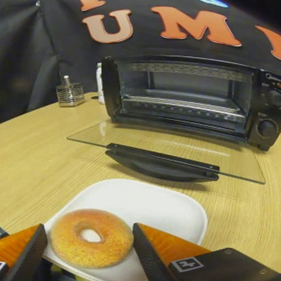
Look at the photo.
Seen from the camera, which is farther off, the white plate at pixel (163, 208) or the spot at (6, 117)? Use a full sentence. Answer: Ranking the white plate at pixel (163, 208) and the spot at (6, 117) by depth, the farther comes out as the spot at (6, 117).
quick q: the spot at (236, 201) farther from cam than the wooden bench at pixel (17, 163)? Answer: no
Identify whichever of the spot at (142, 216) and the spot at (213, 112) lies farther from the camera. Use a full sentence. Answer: Of the spot at (142, 216) and the spot at (213, 112), the more distant from the viewpoint is the spot at (213, 112).
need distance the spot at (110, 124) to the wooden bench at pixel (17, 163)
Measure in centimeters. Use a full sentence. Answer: The actual distance between the spot at (110, 124) and the wooden bench at pixel (17, 163) is close to 24.7cm.
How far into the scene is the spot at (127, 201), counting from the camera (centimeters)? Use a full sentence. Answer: The distance between the camera and the spot at (127, 201) comes out to 20.7cm.
